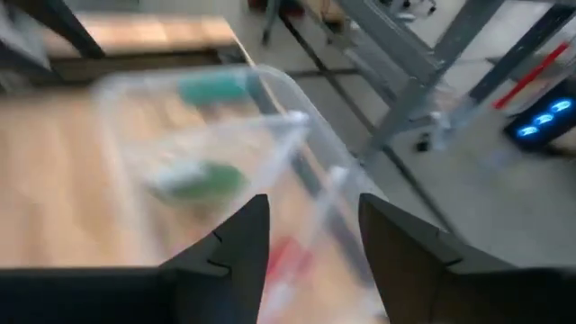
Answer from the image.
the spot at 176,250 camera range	31.3 centimeters.
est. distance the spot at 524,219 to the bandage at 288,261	179.2 centimeters.
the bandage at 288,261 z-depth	33.9 centimeters.
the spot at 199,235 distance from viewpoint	33.0 centimeters.
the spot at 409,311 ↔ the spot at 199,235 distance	29.3 centimeters.
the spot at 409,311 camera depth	7.1 centimeters.
